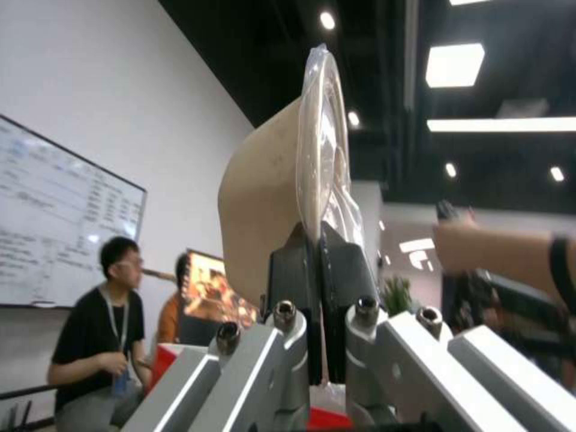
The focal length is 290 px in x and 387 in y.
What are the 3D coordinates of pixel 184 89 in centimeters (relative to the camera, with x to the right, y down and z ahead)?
(-120.2, -113.3, 342.4)

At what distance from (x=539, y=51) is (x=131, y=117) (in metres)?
4.696

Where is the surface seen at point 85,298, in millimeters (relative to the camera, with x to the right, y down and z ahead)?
(-1170, 350, 1685)

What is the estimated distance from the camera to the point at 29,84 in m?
2.026

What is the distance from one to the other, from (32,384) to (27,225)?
37.57 inches

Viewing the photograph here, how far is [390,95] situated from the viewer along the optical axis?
4.418 meters

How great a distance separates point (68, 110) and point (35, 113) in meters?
0.228

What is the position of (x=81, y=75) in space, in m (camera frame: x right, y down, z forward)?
(-1.660, -0.865, 2.346)

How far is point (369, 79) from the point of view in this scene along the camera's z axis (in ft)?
14.374

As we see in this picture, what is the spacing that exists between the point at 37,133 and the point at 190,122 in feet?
5.513

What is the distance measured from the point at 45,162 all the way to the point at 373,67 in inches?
152.13

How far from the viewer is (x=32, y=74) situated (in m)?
2.043

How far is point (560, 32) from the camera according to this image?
326.8 centimetres

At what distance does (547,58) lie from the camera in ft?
11.711

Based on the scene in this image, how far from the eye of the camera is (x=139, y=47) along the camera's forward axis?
9.314 feet

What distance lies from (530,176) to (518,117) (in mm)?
932

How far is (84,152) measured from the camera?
2378 mm

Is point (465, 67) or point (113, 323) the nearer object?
point (113, 323)

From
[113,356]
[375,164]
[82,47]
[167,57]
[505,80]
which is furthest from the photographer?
[375,164]

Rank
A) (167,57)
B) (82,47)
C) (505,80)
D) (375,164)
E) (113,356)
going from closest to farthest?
1. (113,356)
2. (82,47)
3. (167,57)
4. (505,80)
5. (375,164)

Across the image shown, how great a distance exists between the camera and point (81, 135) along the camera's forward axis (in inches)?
92.64

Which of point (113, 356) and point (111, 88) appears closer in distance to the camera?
point (113, 356)

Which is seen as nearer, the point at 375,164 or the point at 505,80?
the point at 505,80
